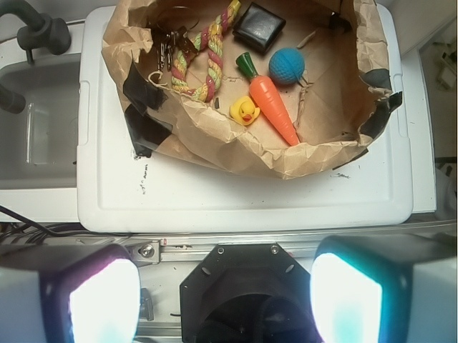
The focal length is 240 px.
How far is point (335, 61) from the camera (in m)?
0.281
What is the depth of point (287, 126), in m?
0.269
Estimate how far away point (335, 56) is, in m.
0.281
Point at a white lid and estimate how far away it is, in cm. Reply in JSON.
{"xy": [243, 200], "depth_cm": 28.0}
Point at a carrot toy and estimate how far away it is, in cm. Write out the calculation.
Location: (274, 109)
Edge pixels: (258, 106), (279, 93)
Apparent size = sqrt((279 - 258)^2 + (106 - 93)^2) = 25 px
True size: about 2.7 cm
Distance = focal length * true size / apparent size = 240 * 2.7 / 25 = 25.9 cm
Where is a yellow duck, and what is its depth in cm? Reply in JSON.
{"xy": [245, 110], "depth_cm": 26.1}
